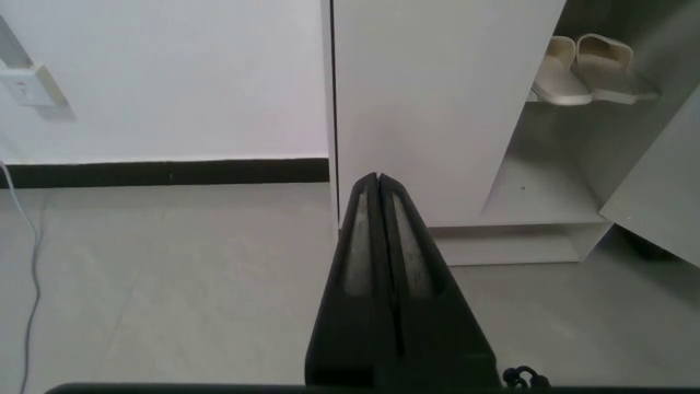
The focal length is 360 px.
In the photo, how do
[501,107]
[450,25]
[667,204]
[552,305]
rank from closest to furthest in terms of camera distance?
[450,25]
[501,107]
[667,204]
[552,305]

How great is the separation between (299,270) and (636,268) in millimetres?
751

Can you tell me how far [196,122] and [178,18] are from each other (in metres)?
0.226

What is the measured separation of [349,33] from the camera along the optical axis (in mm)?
403

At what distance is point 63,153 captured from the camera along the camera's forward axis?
869mm

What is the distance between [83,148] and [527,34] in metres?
0.956

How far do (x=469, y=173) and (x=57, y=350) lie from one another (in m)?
0.812

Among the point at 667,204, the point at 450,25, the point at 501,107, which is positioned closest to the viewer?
the point at 450,25

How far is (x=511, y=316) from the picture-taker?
0.718 metres

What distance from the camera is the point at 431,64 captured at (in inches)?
17.27

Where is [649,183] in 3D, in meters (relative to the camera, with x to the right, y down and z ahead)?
(0.503, -0.030, 0.596)

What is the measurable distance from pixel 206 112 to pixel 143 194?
300 mm

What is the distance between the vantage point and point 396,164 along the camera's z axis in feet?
1.808

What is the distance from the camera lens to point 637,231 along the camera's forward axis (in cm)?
64.9

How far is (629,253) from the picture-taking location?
2.713ft

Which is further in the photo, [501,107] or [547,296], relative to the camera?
[547,296]

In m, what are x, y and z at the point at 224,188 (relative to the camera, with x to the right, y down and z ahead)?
(-0.321, -0.033, 0.935)

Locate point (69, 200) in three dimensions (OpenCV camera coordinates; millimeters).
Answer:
(-711, -2, 912)

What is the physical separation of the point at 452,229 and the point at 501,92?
1.289 feet

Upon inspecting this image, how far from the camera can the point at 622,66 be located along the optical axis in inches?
23.09

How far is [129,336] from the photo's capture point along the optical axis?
68.5 cm

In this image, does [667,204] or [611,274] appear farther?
[611,274]

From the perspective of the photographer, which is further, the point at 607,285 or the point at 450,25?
the point at 607,285
